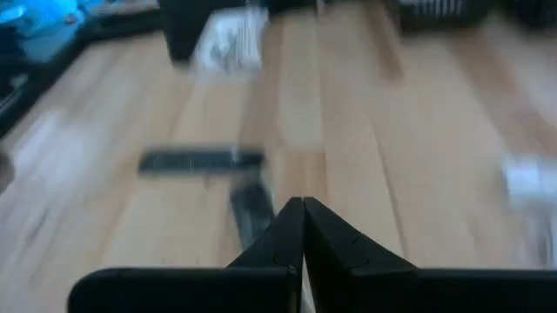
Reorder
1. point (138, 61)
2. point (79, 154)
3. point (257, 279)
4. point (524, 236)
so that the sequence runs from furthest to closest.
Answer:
point (138, 61) → point (79, 154) → point (524, 236) → point (257, 279)

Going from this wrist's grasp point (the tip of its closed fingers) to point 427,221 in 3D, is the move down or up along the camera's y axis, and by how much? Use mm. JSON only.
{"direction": "down", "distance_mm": 23}

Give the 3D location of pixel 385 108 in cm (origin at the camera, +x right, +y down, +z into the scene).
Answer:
(9.8, -4.8, 26.3)

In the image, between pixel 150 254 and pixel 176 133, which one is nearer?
pixel 150 254

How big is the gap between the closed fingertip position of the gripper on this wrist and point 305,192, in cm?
11.1

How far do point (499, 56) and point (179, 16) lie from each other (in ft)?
0.98

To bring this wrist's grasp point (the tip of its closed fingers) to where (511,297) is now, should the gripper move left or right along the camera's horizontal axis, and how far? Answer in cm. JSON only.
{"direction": "right", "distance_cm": 1.9}

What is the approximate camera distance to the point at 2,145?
34.7cm

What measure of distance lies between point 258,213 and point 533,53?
0.30 m

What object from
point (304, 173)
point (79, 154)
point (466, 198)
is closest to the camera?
point (466, 198)

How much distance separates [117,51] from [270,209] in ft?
1.38

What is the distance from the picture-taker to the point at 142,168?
273 mm

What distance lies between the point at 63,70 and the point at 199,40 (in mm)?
376

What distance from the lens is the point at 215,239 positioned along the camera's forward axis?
0.688 feet

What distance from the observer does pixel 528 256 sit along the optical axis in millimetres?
163

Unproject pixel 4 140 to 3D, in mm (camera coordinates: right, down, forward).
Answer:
(-349, -24, 353)

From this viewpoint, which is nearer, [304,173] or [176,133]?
[304,173]

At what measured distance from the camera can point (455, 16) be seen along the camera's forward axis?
0.986 ft

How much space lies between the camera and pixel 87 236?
234 mm

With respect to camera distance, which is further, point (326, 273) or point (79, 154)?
point (79, 154)

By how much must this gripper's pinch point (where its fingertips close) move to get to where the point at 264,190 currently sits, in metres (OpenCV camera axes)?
(-0.023, 0.007, 0.119)

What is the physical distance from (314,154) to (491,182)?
130 millimetres

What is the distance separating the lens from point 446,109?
0.25m

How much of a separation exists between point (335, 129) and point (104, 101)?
1.007 ft

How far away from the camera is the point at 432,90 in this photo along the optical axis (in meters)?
0.27

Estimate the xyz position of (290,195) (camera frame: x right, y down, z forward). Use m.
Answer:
(0.008, 0.028, 0.222)

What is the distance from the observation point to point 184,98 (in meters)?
0.34
